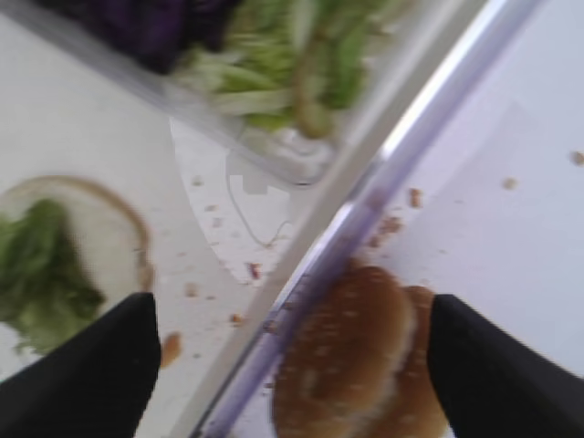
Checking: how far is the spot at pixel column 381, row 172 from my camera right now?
23.0 cm.
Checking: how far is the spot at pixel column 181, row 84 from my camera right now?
21.4 cm.
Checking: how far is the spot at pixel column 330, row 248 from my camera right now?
24.1 cm.
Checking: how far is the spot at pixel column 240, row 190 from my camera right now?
23.5 cm.
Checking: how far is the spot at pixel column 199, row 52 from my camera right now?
20.5 cm.
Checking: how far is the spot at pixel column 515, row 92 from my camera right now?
21.9 cm.
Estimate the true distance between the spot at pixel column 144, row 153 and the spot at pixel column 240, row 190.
5.3 cm.
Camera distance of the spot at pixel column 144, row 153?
23.3 cm.
